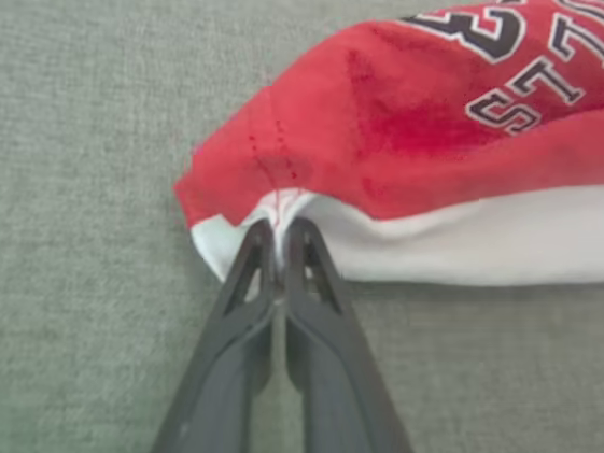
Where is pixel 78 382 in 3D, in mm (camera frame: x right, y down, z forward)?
(-43, 30, 99)

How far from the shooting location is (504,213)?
142 mm

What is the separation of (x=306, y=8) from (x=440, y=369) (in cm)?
13.6

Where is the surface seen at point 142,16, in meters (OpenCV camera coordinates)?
(-0.049, -0.065, 0.159)

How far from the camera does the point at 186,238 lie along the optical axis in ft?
0.402

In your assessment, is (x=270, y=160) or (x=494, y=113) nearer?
(x=270, y=160)

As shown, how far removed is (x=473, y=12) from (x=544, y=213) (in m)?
0.058

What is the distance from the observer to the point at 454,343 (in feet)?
0.443

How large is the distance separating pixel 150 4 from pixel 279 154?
0.298 ft

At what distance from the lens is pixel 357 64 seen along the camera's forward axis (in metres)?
0.125

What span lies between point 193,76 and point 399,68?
6.0 cm

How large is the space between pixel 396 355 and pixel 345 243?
30mm

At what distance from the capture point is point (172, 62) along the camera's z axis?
15.2cm

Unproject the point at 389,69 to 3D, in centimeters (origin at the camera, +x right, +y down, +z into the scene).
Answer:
(2.1, -3.8, 12.9)

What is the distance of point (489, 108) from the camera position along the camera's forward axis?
14.1 cm

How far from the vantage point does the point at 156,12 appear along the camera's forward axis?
0.533 feet

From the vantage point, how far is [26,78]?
131 mm

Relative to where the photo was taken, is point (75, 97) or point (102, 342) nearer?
point (102, 342)

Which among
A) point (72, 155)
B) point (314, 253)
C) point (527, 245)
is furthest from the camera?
point (527, 245)

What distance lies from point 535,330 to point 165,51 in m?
0.132

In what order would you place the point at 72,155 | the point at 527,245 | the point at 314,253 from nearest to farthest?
the point at 314,253, the point at 72,155, the point at 527,245

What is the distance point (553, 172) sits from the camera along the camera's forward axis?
0.143 m
